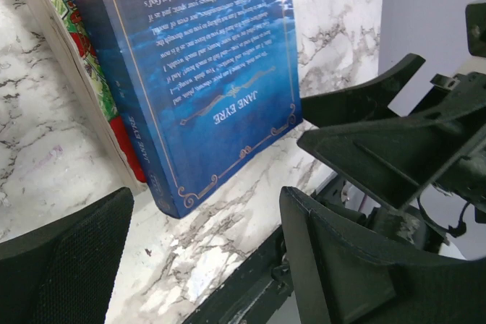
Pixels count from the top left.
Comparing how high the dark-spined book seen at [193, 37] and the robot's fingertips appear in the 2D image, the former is higher.
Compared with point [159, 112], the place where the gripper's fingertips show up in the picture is lower.
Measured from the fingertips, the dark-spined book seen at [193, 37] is 8.9 centimeters away.
